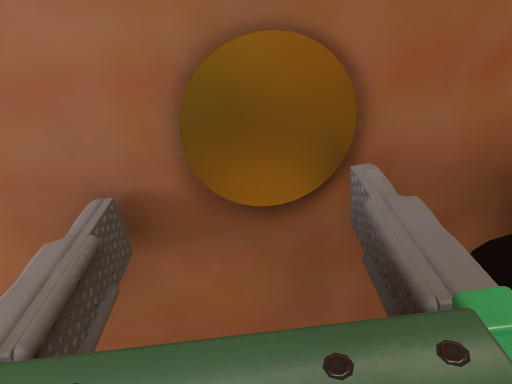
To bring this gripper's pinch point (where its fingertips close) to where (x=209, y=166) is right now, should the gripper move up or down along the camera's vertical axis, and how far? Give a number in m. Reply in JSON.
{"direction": "up", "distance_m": 0.018}

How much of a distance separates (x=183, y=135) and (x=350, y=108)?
0.222 ft

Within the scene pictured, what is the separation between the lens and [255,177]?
0.16m

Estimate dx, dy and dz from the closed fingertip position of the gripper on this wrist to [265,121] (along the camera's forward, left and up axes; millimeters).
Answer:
(-8, -12, 36)

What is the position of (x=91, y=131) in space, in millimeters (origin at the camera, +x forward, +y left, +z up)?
(143, 64, 24)

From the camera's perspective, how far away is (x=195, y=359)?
0.203 ft

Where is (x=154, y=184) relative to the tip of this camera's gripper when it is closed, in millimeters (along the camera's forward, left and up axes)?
(5, 35, 11)

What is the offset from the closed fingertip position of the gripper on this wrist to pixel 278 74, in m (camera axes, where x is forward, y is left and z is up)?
(-0.016, -0.017, 0.052)

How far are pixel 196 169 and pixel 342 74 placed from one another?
68 millimetres

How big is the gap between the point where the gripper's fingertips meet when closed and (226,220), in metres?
0.02

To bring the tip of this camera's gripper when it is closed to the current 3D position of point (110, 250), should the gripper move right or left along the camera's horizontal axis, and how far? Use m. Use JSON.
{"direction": "left", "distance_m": 0.046}

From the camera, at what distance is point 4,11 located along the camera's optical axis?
121 millimetres

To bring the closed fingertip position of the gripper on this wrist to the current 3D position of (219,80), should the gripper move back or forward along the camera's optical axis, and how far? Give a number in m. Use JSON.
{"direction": "back", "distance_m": 0.018}

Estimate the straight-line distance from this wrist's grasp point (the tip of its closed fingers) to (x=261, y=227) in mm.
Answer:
29

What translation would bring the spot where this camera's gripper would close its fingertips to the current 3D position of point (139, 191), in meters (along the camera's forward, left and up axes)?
(0.005, 0.042, 0.008)

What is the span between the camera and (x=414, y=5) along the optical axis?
14.2 centimetres

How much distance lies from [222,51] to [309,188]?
68 mm

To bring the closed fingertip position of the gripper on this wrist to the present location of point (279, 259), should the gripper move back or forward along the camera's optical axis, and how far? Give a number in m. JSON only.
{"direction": "forward", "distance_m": 0.036}

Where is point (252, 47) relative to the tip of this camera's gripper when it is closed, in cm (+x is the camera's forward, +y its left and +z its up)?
(-2.2, -0.7, 6.0)

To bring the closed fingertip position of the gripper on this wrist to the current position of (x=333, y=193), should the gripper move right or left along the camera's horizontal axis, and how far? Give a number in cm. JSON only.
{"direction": "right", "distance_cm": 4.5}
